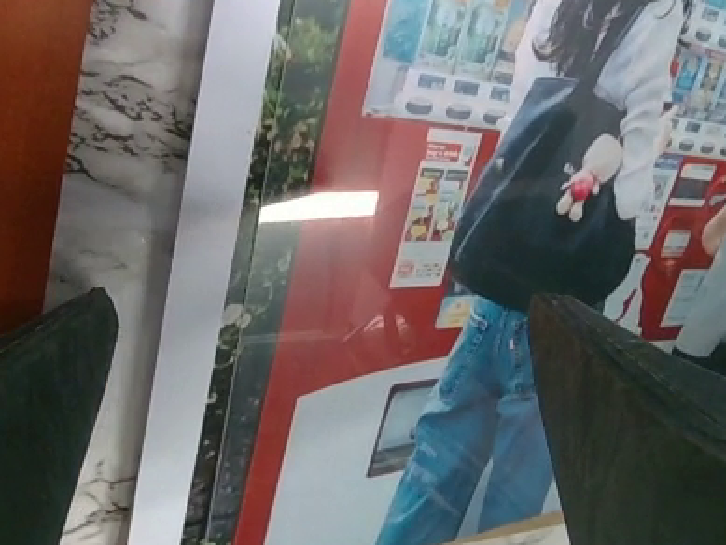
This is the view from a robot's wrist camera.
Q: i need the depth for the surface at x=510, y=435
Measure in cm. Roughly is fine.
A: That's 25cm.
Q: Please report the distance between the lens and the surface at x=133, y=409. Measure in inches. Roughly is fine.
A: Approximately 7in.
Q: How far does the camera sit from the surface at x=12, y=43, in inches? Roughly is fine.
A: Depth: 5in.
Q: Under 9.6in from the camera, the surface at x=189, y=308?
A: yep
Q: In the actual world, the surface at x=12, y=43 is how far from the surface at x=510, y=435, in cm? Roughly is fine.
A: Around 20cm, point to point.
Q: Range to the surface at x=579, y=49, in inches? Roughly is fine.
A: Looks like 8in.
